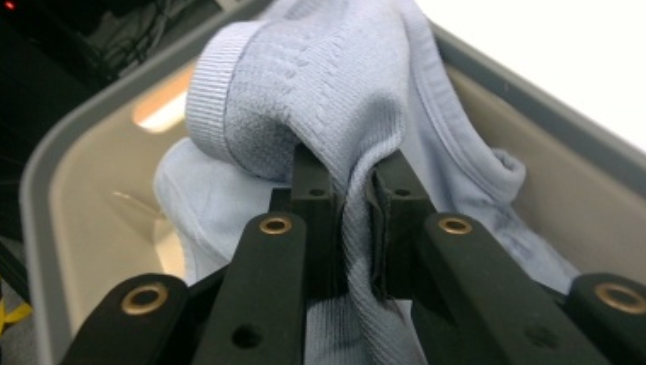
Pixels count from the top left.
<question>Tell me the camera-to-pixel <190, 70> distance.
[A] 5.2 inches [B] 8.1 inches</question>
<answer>[B] 8.1 inches</answer>
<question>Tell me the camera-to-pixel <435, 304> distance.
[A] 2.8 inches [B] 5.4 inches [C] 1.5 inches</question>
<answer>[A] 2.8 inches</answer>
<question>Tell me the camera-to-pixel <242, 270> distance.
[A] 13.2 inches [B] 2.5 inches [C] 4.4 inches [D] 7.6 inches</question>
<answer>[B] 2.5 inches</answer>
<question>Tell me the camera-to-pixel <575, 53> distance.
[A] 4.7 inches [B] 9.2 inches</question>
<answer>[B] 9.2 inches</answer>
